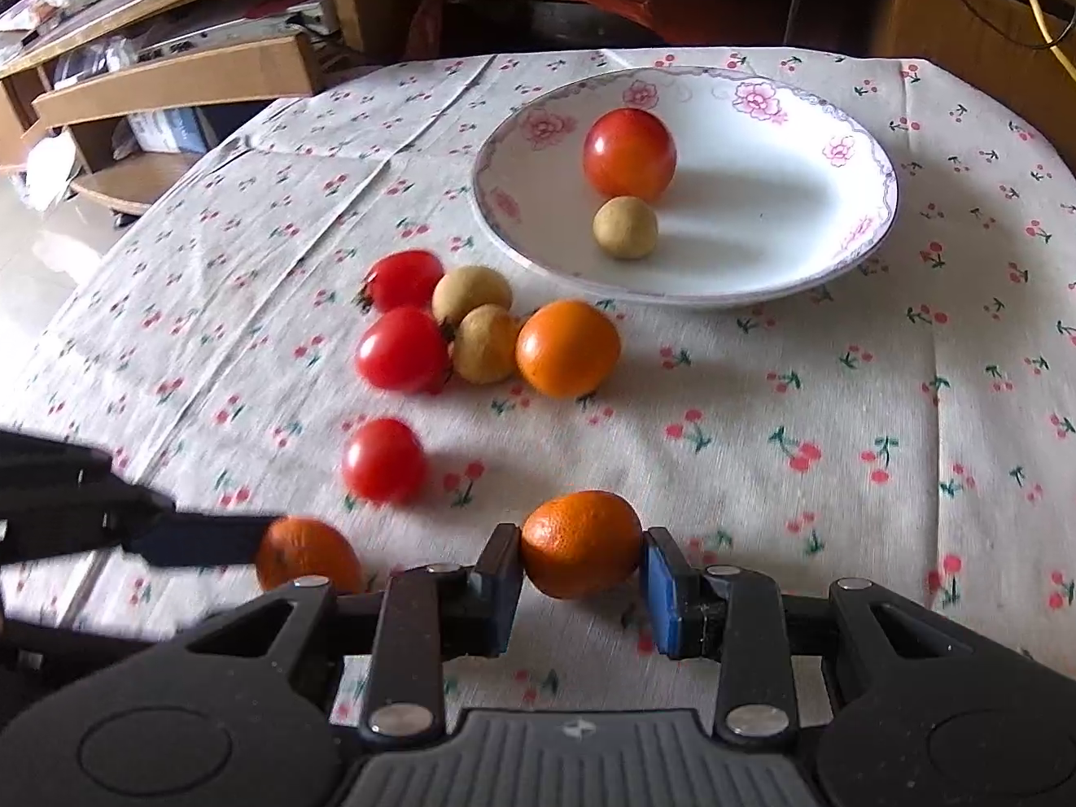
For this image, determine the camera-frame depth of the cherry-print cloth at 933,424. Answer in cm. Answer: roughly 18.6 centimeters
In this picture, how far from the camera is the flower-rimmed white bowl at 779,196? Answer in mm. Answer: roughly 255 millimeters
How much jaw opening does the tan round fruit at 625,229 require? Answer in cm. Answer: roughly 2.5 centimeters
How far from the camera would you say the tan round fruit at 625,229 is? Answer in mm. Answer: roughly 224 millimeters
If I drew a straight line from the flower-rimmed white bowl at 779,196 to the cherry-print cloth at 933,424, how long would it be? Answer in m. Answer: roughly 0.127 meters
